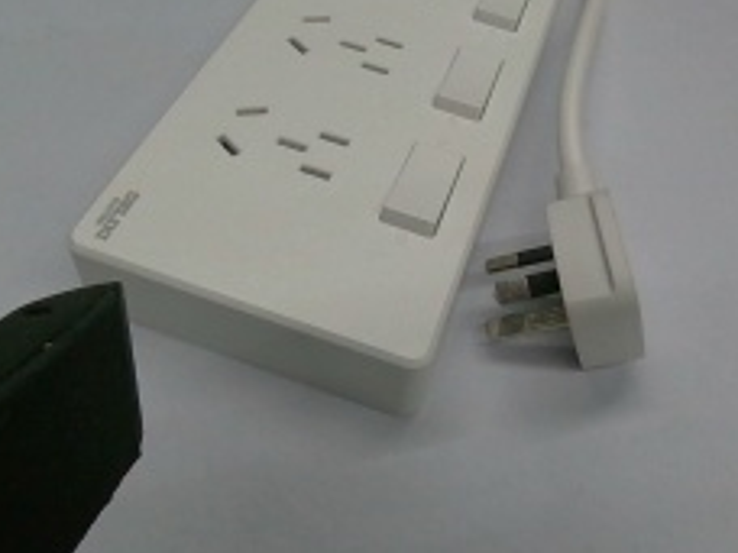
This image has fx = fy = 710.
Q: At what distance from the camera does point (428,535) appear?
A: 5.9 in
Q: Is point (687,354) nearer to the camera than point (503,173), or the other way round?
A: point (687,354)
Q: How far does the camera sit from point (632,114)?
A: 9.3 in
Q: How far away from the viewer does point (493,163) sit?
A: 7.2 in
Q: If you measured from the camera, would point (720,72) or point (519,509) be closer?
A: point (519,509)
